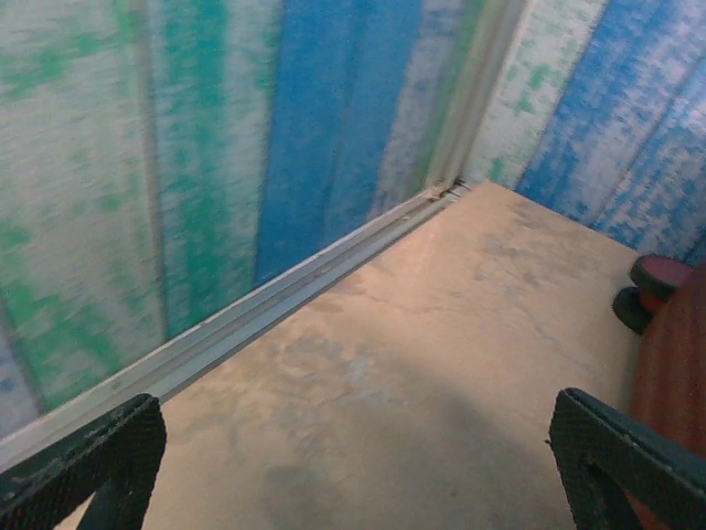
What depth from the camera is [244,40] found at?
0.225m

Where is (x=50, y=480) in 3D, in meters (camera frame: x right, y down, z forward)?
(-0.044, 0.031, 0.062)

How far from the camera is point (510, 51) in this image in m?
0.462

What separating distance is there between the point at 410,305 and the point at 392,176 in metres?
0.187

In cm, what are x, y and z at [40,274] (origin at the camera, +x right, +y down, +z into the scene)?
(-15.0, 0.4, 20.3)

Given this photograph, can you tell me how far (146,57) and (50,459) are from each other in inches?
7.13

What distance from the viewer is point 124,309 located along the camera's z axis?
256 mm

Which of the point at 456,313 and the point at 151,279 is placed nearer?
the point at 151,279

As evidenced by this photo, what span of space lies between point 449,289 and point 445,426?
0.404 ft

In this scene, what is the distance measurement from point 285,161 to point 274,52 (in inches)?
3.04

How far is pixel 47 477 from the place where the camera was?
2.42 inches

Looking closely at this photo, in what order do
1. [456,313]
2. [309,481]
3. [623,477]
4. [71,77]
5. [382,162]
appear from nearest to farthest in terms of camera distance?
[623,477] < [71,77] < [309,481] < [456,313] < [382,162]

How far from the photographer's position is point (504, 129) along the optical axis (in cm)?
50.2

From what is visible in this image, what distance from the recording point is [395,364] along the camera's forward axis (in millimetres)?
273

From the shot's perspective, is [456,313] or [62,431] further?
[456,313]

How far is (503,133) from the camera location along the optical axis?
505mm

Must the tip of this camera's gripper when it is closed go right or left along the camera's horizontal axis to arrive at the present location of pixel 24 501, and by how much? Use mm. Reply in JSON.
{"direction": "left", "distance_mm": 45}

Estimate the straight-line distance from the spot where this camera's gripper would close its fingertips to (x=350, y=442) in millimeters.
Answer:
144

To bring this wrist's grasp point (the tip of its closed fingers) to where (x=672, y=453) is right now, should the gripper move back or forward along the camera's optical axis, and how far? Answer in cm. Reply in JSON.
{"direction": "back", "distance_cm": 3.1}

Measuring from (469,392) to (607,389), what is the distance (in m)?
0.104

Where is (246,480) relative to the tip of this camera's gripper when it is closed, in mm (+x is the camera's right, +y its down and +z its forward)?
(-52, 69, 107)

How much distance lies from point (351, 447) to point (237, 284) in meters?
0.164

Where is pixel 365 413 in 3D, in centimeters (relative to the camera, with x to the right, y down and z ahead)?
(0.6, 8.3, 24.2)

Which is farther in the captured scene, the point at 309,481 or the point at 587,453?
the point at 309,481

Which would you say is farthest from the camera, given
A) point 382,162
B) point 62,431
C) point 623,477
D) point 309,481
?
point 382,162

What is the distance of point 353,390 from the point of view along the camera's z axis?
252mm

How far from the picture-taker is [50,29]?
0.157 m
